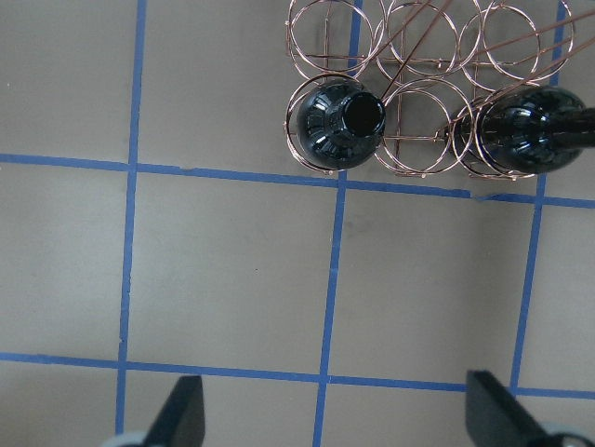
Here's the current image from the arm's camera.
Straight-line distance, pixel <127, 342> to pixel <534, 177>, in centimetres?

around 52.5 centimetres

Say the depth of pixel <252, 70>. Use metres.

around 0.491 metres

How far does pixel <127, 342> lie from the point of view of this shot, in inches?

around 20.4 inches

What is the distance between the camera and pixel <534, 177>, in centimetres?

around 51.1 centimetres

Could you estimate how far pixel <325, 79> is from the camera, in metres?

around 0.495 metres

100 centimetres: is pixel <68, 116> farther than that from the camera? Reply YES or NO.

NO

